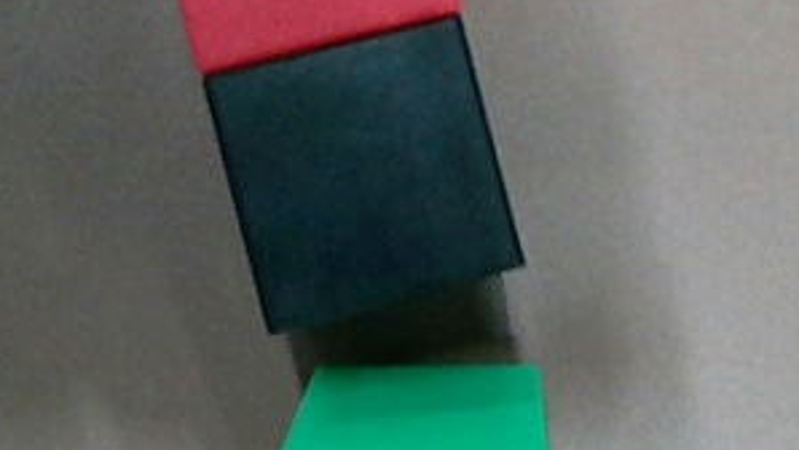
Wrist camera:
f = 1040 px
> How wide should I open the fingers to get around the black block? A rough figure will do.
approximately 3 cm
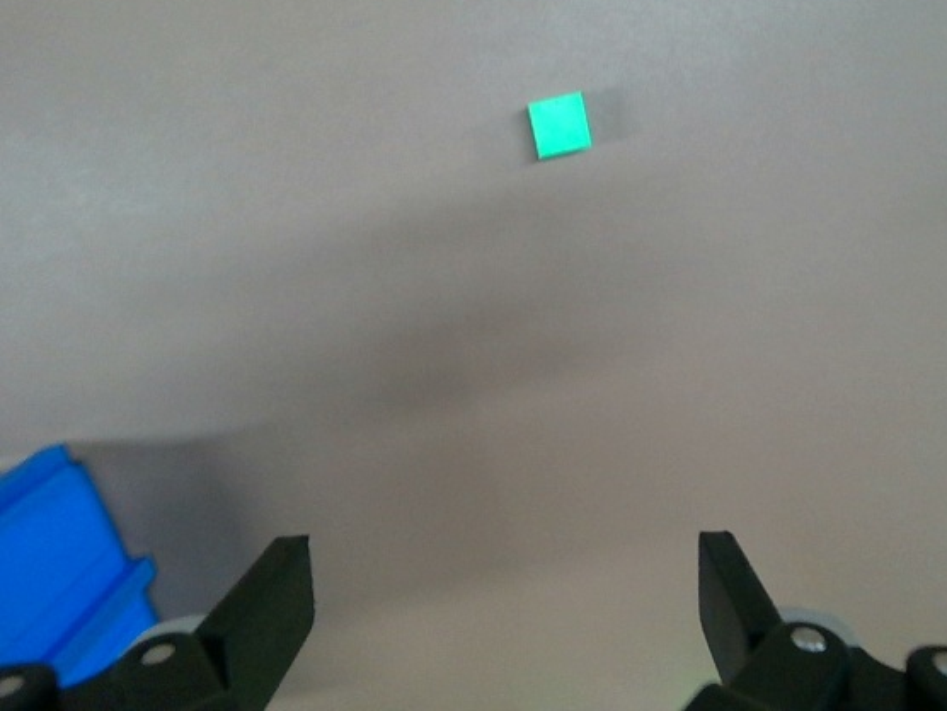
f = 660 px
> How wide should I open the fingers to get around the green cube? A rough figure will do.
approximately 4 cm
